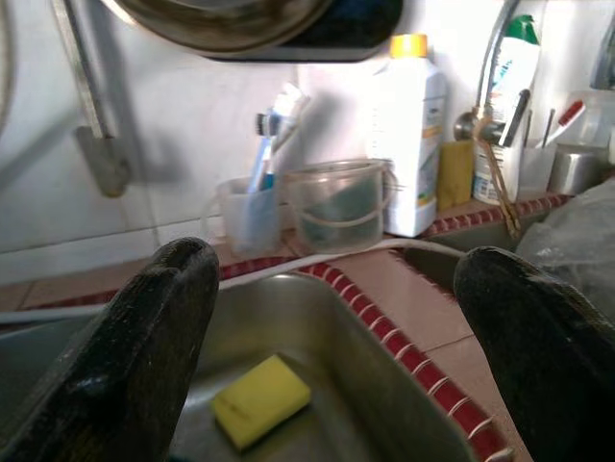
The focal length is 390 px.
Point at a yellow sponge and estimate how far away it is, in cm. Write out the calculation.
Position in the image: (270, 394)
Endpoints: (223, 427), (295, 375)
Span in pixels = √((295 − 223)² + (427 − 375)²) = 89 px
True span ≈ 9.2 cm
Depth = focal length × true span ÷ span in pixels = 390 × 9.2 ÷ 89 = 40.3 cm
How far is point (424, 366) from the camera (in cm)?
28.1
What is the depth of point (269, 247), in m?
0.449
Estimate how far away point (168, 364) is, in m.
0.071
